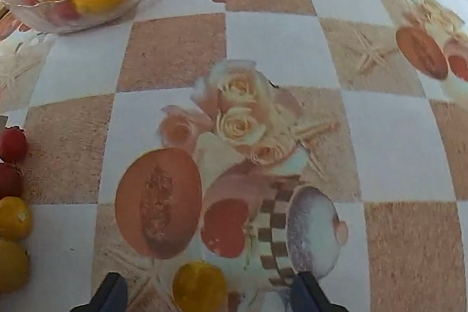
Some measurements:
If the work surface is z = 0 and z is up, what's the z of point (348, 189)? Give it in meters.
0.000 metres

